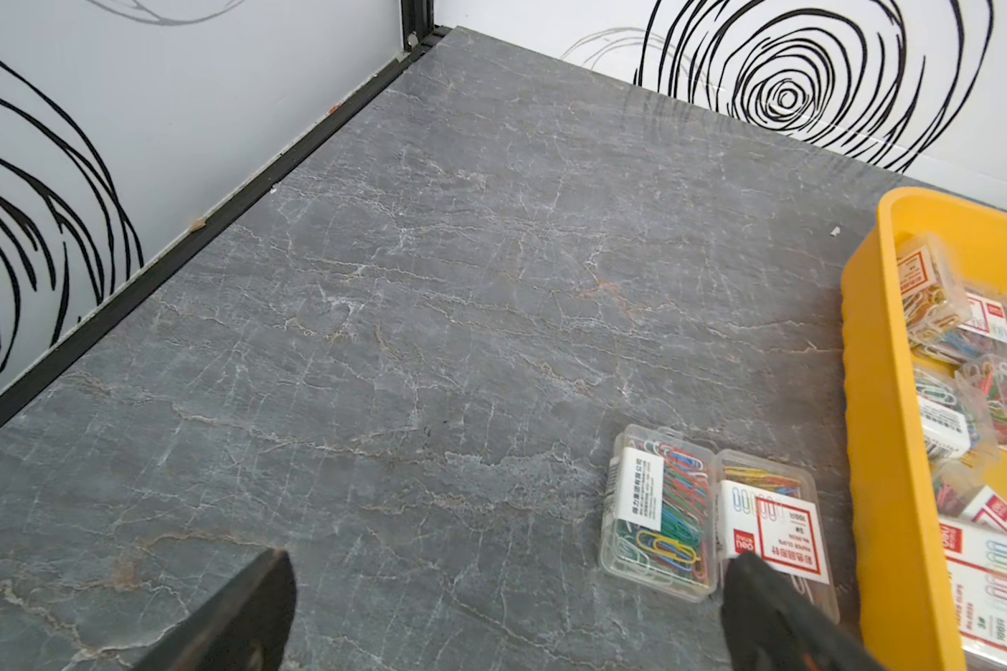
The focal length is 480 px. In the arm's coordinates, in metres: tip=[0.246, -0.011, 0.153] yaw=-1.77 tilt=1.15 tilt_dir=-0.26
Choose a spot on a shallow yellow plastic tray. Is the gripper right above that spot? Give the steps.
Shallow yellow plastic tray: at (903, 586)
Where the gripper would land: (462, 644)
Error right in the picture ≈ 0.180 m
Error up in the picture ≈ 0.016 m
Picture right, in the arm's axes = (cos(yaw), sin(yaw)) = (cos(-1.77), sin(-1.77)) = (-0.198, -0.980)
Picture up, in the arm's axes = (-sin(yaw), cos(yaw)) = (0.980, -0.198)
Move = error right × picture right + error up × picture up = 0.180 × (-0.198, -0.980) + 0.016 × (0.980, -0.198) = (-0.020, -0.180) m
Goal = tip + move = (0.246, -0.011) + (-0.020, -0.180) = (0.226, -0.191) m
Length of the move = √((-0.020)² + (-0.180)²) = 0.181 m
Lined up (within 0.02 m)? 0.181 ≥ 0.02, so no
